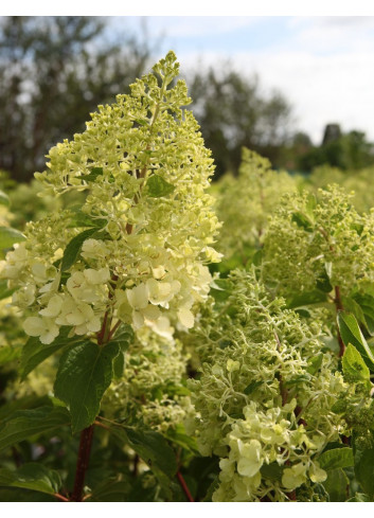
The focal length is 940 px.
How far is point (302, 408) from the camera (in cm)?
69.4
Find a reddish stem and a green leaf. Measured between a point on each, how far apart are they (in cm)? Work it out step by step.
Reddish stem: at (82, 463), depth ≈ 80.2 cm
Green leaf: at (85, 380), depth ≈ 73.0 cm
Offset across the image ≈ 8.1 cm
Depth offset = 80.2 - 73.0 = 7.2 cm
Distance = √(offset across the image² + depth offset²) = √(8.1² + 7.2²) = 10.8 cm
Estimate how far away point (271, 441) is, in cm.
63.9
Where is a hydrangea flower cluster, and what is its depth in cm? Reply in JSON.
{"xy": [263, 396], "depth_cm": 68.4}
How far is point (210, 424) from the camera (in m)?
0.703
